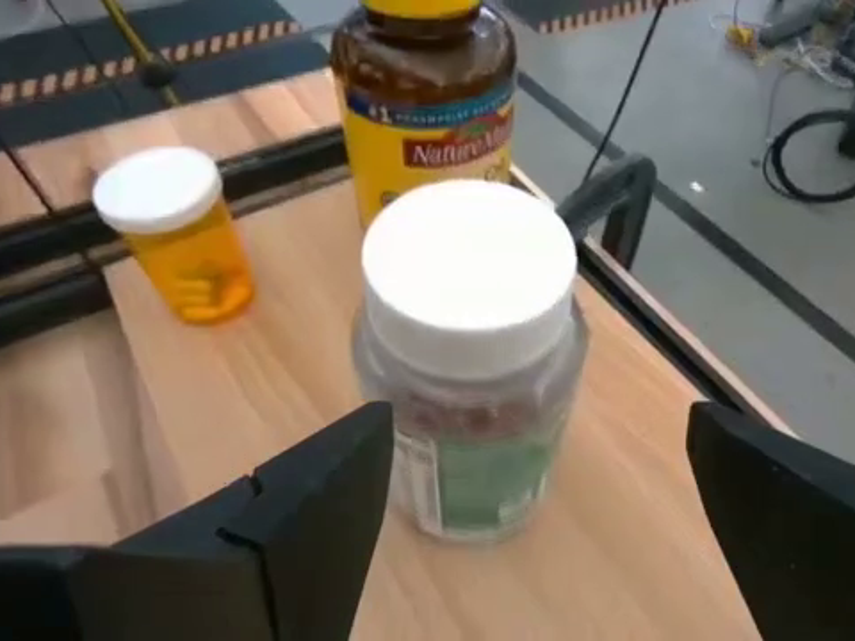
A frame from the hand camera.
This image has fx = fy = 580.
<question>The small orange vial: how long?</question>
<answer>roughly 7.5 centimeters</answer>
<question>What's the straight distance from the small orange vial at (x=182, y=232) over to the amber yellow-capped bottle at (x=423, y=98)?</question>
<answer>roughly 10.6 centimeters</answer>
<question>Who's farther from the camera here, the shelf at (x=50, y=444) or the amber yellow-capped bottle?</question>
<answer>the shelf</answer>
